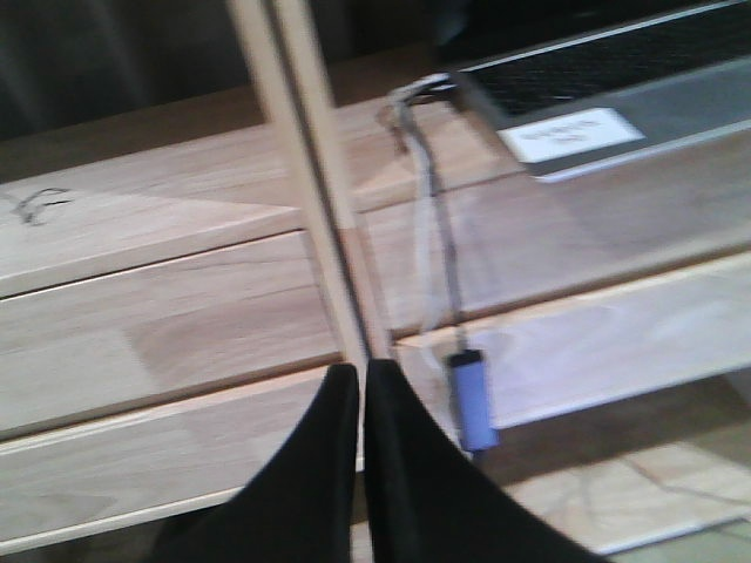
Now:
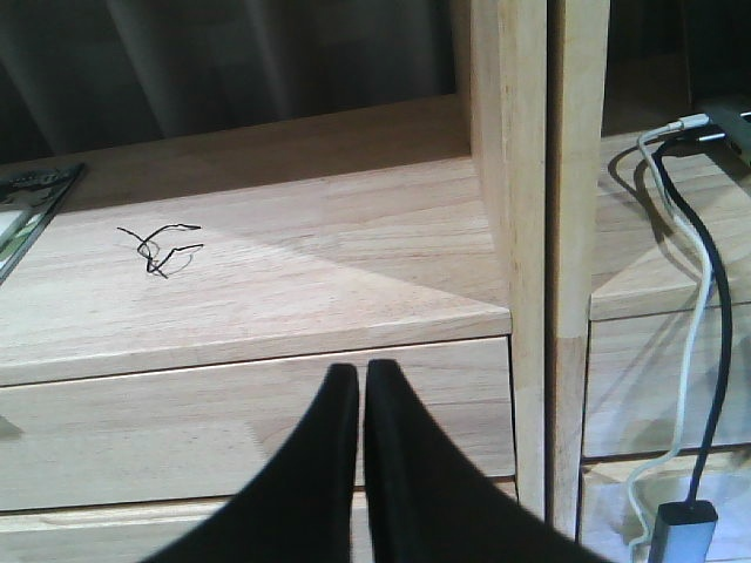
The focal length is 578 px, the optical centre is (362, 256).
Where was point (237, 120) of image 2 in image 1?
[104, 114]
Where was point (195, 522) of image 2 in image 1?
[92, 433]
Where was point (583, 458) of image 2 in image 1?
[389, 330]
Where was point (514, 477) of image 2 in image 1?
[340, 352]
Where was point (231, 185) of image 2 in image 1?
[96, 159]
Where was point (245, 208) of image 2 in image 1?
[108, 172]
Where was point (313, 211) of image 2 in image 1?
[164, 167]
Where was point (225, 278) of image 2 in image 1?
[90, 219]
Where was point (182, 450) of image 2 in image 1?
[70, 364]
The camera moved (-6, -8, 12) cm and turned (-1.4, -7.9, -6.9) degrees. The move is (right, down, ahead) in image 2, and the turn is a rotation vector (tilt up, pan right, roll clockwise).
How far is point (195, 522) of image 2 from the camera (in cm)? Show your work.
In image 1: (92, 433)
Lens distortion: small
Without the rotation = (92, 433) rotated by (1.4, 7.9, 6.9) degrees = (168, 382)
Disparity in y = 382 - 522 = -140 px
Pixels from centre = 382 - 256 = 126 px
Depth = (focal length × move down - pixels from centre × move ahead) / disparity = (578 × (-8) - 126 × 12) / (-140) = (-4624 - 1512) / (-140) = -6136 / (-140) = 43.8 cm
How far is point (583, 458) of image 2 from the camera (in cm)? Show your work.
In image 1: (389, 330)
Lens distortion: small
Without the rotation = (389, 330) rotated by (1.4, 7.9, 6.9) degrees = (461, 324)
Disparity in y = 324 - 458 = -134 px
Pixels from centre = 324 - 256 = 68 px
Depth = (focal length × move down - pixels from centre × move ahead) / disparity = (578 × (-8) - 68 × 12) / (-134) = (-4624 - 816) / (-134) = -5440 / (-134) = 40.6 cm
